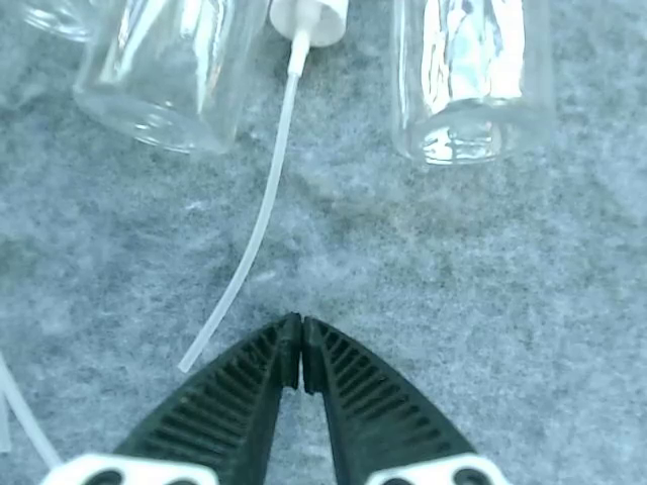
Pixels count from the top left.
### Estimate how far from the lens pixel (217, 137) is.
~14.2 cm

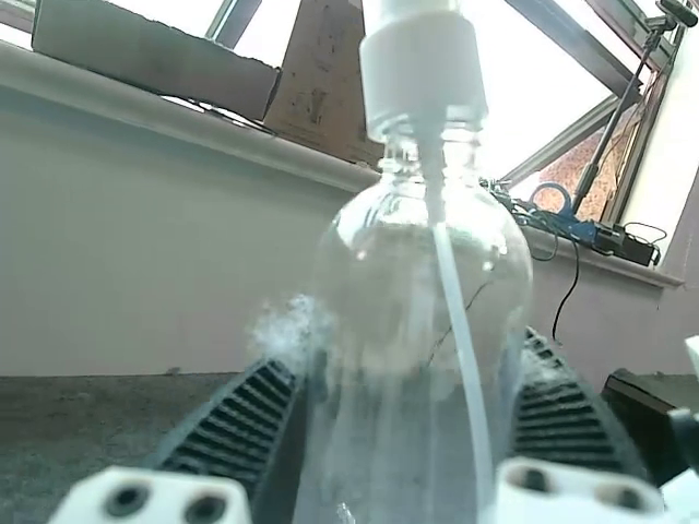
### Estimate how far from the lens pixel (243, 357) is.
~55.1 cm

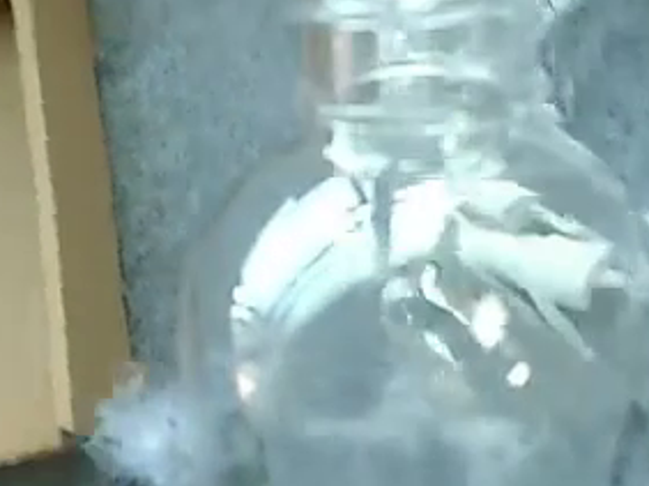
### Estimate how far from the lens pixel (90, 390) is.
~26.7 cm

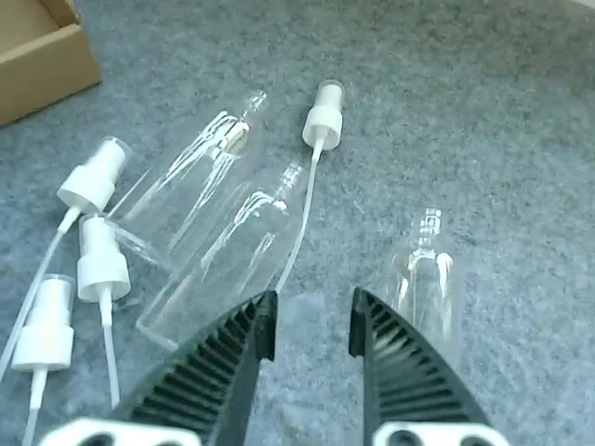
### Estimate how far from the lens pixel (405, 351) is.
~10.0 cm

